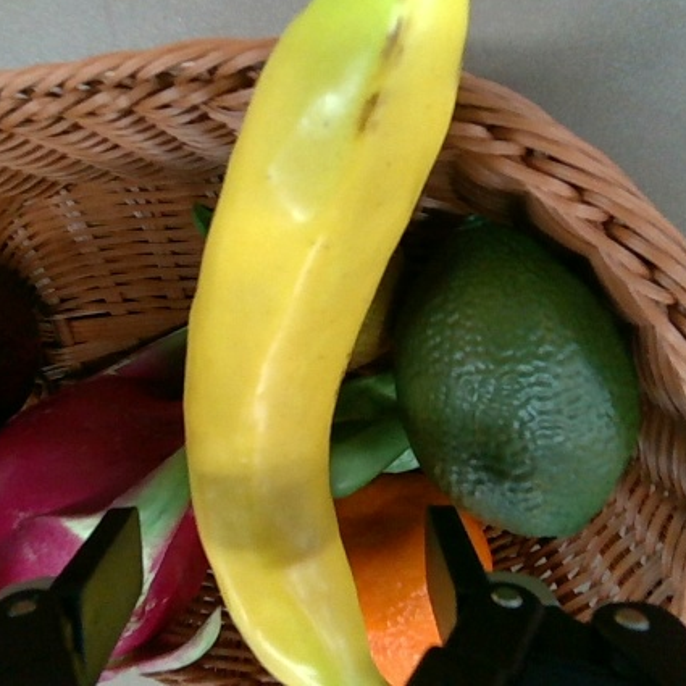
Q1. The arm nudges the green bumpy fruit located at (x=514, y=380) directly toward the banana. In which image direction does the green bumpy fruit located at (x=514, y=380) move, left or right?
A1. left

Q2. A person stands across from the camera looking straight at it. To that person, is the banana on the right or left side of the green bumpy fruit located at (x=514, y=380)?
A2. right

